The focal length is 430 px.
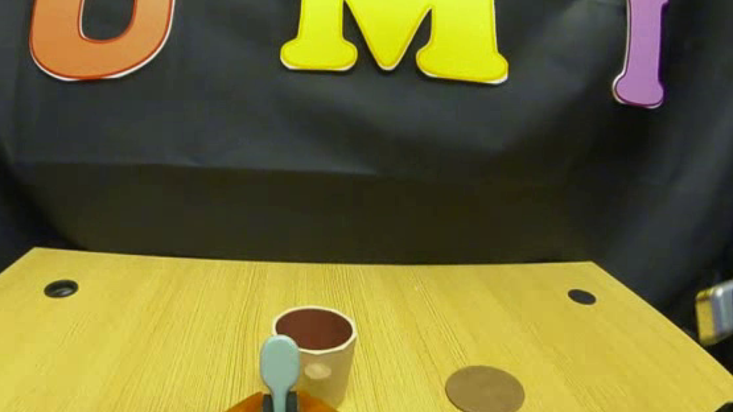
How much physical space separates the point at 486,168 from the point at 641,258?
444 mm

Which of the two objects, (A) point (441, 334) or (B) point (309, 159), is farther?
(B) point (309, 159)

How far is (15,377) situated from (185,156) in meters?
0.400

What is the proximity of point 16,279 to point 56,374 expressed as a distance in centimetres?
26.3

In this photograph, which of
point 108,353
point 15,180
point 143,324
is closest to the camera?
point 108,353

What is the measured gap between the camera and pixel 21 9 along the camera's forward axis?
0.441 m

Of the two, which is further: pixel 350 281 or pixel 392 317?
pixel 350 281

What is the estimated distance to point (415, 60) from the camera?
0.576m

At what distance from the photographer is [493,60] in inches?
23.23

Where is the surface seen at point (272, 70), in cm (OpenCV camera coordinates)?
(-12.3, -21.5, 54.9)

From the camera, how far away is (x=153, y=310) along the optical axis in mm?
466

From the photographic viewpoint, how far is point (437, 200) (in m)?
0.638

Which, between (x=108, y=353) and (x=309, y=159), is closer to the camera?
(x=108, y=353)

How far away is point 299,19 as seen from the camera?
21.20 inches

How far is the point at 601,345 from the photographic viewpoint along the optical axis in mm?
483

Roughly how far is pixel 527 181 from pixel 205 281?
1.726ft

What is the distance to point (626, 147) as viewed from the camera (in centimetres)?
65.9

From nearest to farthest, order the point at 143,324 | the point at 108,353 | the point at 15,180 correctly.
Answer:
the point at 108,353, the point at 143,324, the point at 15,180

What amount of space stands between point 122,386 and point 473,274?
536 millimetres

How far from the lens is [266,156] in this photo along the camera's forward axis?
1.874 ft

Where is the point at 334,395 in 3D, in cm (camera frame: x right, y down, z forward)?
(-2.2, 18.9, 33.9)

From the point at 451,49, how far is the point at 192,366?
1.896 feet

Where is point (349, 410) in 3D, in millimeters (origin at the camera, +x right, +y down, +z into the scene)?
(-9, 217, 356)
